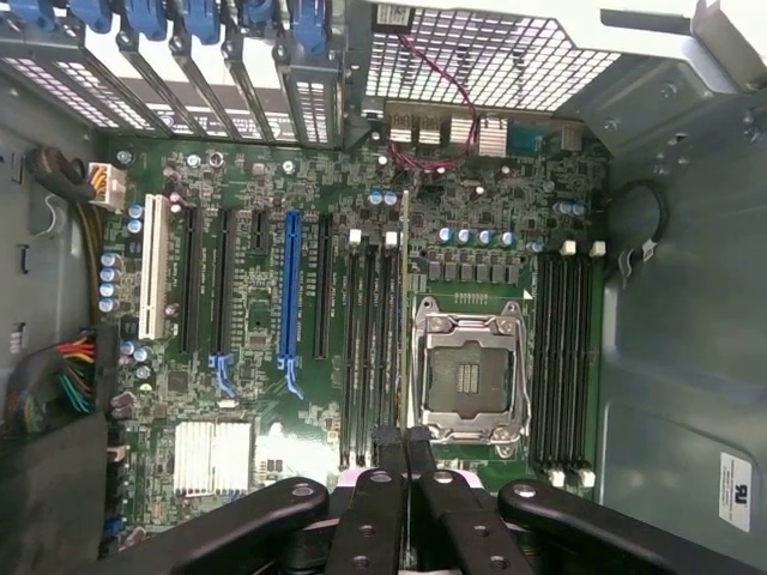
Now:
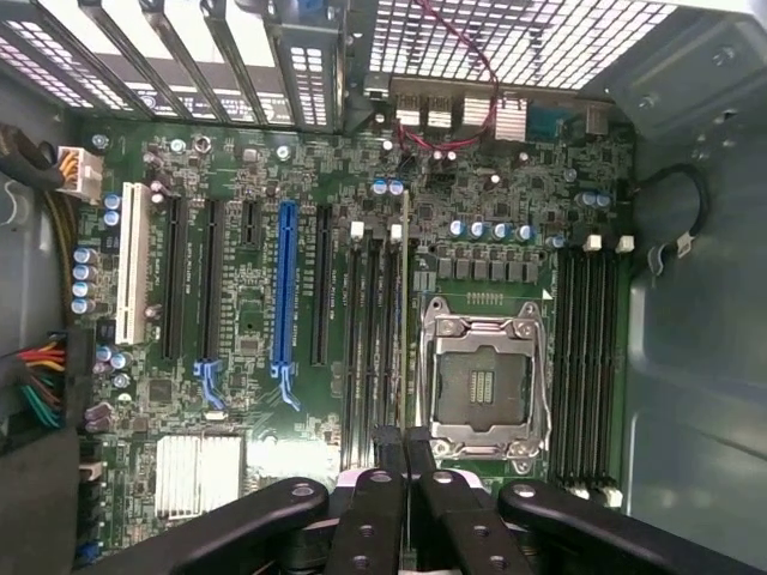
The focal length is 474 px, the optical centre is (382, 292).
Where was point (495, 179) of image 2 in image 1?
[480, 190]
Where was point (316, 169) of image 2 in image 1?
[318, 181]
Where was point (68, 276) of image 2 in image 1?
[96, 277]
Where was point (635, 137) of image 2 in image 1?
[608, 152]
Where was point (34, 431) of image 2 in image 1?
[67, 416]
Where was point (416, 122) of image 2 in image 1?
[408, 139]
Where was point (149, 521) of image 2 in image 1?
[167, 499]
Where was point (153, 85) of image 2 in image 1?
[172, 107]
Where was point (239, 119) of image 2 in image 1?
[248, 136]
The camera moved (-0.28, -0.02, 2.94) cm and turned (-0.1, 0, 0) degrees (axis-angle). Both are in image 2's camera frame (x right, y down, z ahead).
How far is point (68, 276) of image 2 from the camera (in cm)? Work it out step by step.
Same point in image 1: (96, 277)
Lens distortion: small
With the camera's turn undone = (96, 277) rotated by (0.1, 0, 0) degrees = (96, 276)
Shift in x = 96 - 68 = 28 px
Pixels from centre = 96 - 382 = -286 px
Depth = (focal length × move right - pixels from centre × move ahead) / shift = (474 × (-0.28) - (-286) × 2.94) / 28 = (-132.72 - (-840.84)) / 28 = 708.12 / 28 = 25.3 cm
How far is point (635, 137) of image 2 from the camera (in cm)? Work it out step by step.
Same point in image 1: (608, 152)
Lens distortion: small
With the camera's turn undone = (608, 152) rotated by (0.1, 0, 0) degrees = (608, 151)
Shift in x = 608 - 635 = -27 px
Pixels from centre = 608 - 382 = 226 px
Depth = (focal length × move right - pixels from centre × move ahead) / shift = (474 × (-0.28) - 226 × 2.94) / (-27) = (-132.72 - 664.44) / (-27) = -797.16 / (-27) = 29.5 cm
